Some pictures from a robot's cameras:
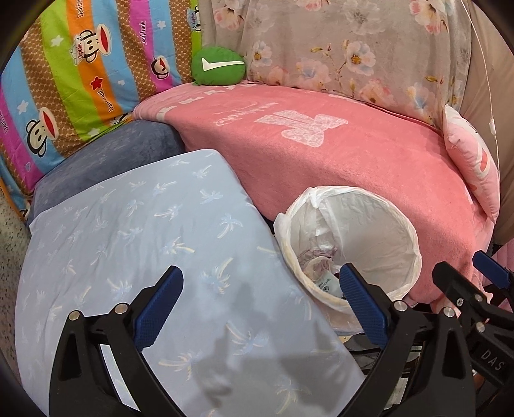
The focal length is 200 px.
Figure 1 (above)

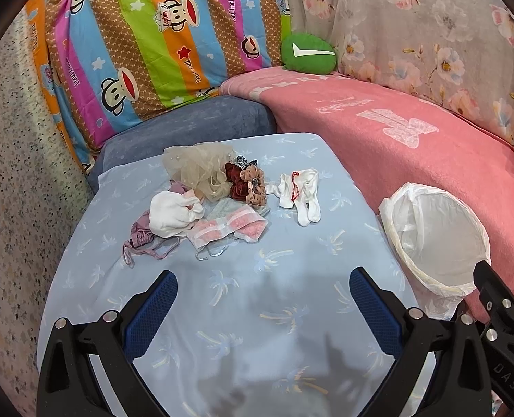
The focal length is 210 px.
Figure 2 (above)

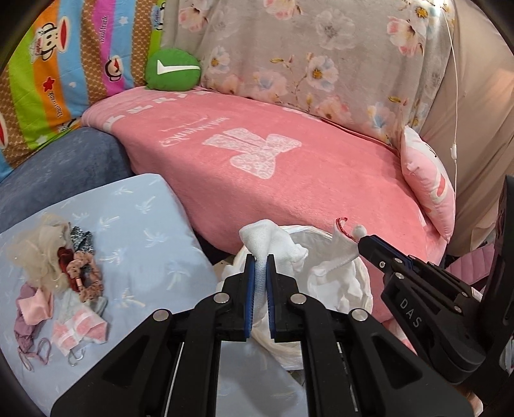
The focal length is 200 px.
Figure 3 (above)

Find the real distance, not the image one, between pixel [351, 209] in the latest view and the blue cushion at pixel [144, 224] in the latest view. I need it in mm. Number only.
429
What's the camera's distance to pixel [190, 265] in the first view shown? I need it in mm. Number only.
262
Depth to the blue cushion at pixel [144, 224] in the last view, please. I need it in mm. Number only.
323
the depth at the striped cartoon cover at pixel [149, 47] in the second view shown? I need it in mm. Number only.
637
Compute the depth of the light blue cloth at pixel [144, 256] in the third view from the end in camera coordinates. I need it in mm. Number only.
266
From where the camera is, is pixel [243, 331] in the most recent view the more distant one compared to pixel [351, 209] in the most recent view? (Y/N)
N
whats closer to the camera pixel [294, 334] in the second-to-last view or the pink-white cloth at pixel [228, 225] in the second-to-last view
pixel [294, 334] in the second-to-last view
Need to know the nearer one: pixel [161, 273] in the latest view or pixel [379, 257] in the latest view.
pixel [379, 257] in the latest view
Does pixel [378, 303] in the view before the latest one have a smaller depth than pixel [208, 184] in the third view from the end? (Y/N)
Y
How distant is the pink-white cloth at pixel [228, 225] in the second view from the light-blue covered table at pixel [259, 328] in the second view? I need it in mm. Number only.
154
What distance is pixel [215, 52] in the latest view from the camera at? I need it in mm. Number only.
810
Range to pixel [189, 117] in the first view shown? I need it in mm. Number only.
613
